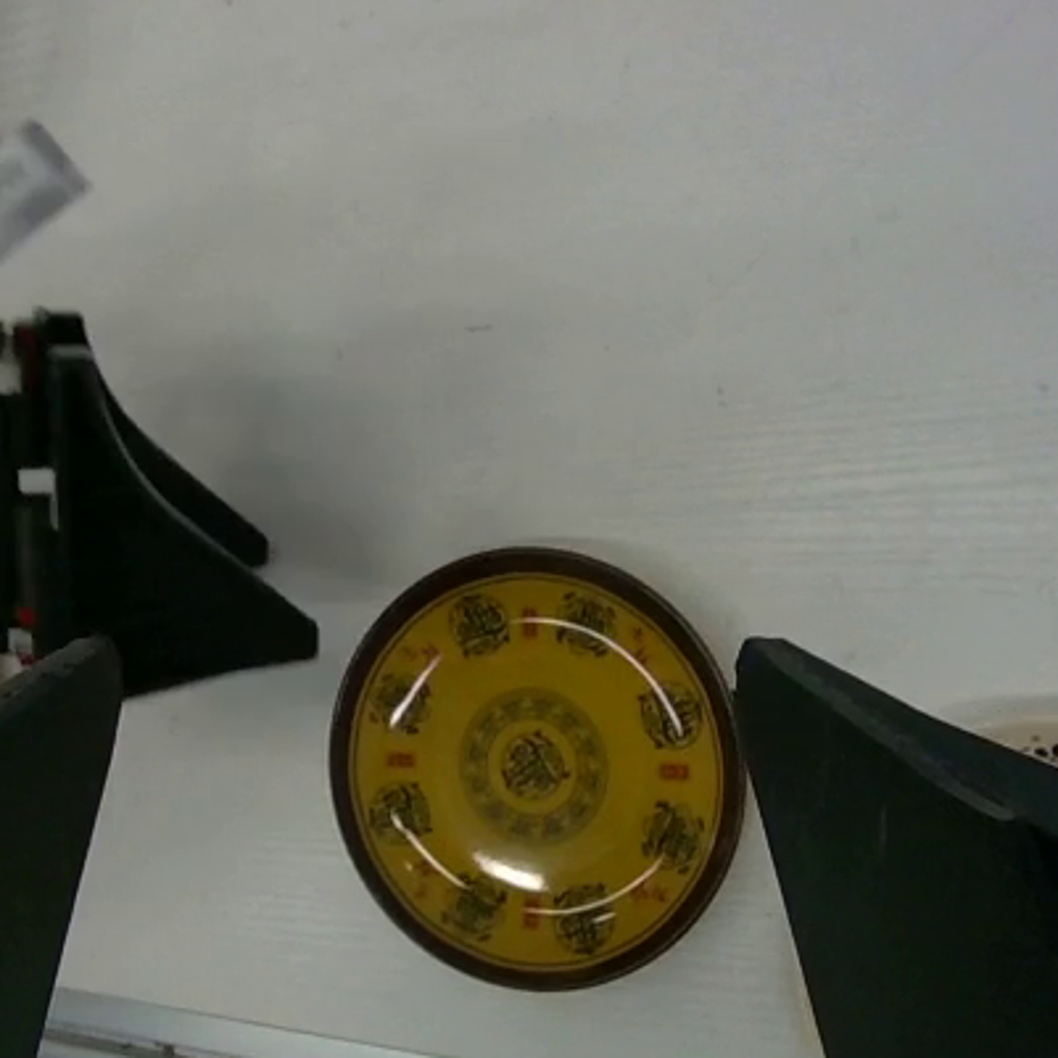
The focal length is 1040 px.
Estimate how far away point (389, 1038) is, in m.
0.38
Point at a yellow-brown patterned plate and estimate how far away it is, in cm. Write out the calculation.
Location: (536, 771)
Edges: (536, 550), (536, 988)
Apparent size = 988 - 550 = 438 px
True size: about 15.0 cm
Depth = focal length * true size / apparent size = 1040 * 15.0 / 438 = 35.6 cm
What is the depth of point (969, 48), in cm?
34.9
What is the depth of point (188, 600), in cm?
30.2
